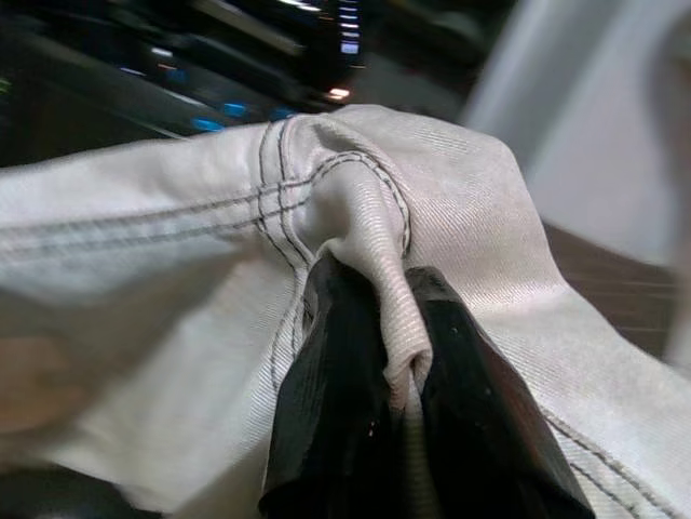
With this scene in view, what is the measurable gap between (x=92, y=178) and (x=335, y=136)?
6.3cm

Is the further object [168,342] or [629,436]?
[168,342]

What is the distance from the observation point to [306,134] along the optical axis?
10.4 centimetres

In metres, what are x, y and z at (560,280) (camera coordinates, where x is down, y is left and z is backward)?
(0.007, -0.060, -0.122)

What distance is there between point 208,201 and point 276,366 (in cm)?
4.2

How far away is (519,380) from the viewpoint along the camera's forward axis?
62 millimetres

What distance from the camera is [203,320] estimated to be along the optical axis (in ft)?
0.397

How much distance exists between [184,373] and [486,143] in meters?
0.107

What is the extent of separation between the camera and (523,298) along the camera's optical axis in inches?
4.45

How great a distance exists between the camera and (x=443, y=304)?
0.223 feet

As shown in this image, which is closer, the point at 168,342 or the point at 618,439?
the point at 618,439

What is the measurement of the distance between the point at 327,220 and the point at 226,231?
0.029 m

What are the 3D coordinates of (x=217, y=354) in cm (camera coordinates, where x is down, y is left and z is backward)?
(2.7, 3.5, -11.8)

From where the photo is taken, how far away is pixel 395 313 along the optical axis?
66mm

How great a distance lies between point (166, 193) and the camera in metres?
0.105

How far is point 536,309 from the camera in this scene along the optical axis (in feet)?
0.369

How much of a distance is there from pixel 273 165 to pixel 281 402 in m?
0.059

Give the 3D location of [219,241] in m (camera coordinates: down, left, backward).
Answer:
(-0.003, 0.031, -0.107)

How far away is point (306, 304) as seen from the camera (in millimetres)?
80

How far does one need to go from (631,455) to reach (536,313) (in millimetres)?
37
